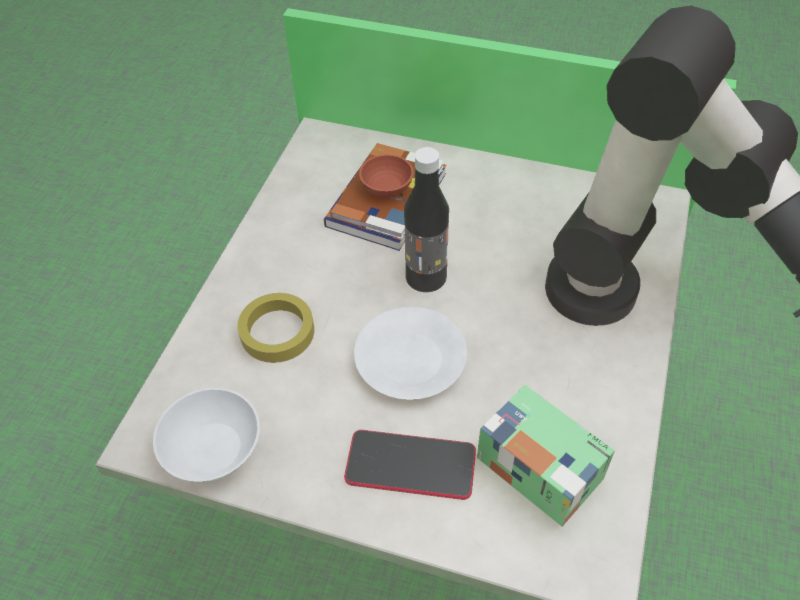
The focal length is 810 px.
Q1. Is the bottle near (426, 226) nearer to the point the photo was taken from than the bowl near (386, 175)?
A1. yep

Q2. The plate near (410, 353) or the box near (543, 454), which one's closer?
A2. the box

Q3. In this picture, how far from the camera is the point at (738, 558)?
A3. 151.9cm

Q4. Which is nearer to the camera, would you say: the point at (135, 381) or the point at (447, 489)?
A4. the point at (447, 489)

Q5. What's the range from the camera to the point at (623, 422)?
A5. 102.3cm

